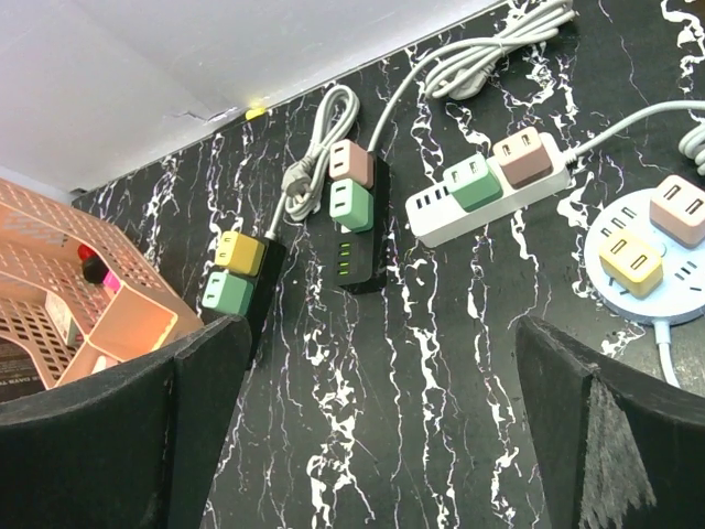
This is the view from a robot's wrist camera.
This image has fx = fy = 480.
Is the green plug near (x=475, y=182) under 3 cm wide?

No

Is the dusty-rose plug near (x=522, y=157) down or up from the yellow cube plug near (x=631, y=265) as it appears in the image?

Up

Does sliding the short black power strip near (x=360, y=265) across to the yellow cube plug near (x=631, y=265) bring it closer to the camera or take it farther from the camera?

Closer

which way does the green plug near (x=475, y=182) need to move to get to the mauve plug near (x=353, y=162)? left or right?

Left

In relation to the sea-green plug near (x=350, y=204), is the green plug near (x=475, y=182) right or left in the image?

Right

Vertically in the frame, which direction is the green plug near (x=475, y=182) from the round white socket disc: down or up?

Up

Is the yellow cube plug near (x=631, y=265) narrow enough for the robot's fingers, which open to 4.5 cm?

Yes

If the robot picked up the dusty-rose plug near (x=522, y=157), which horizontal direction would it need to carry it to reach the sea-green plug near (x=350, y=204)?

Left

